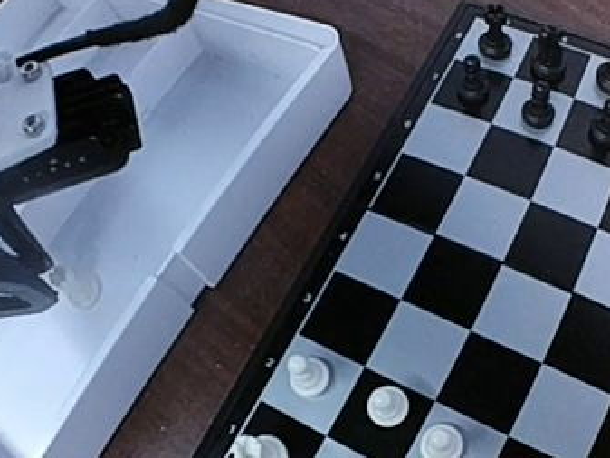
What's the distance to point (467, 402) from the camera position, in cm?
22 cm
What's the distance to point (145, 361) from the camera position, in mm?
266 mm
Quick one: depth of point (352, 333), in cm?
25 cm
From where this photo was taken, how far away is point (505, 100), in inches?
11 in
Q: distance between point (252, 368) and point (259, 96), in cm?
15 cm
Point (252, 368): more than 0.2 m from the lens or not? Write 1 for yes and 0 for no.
1
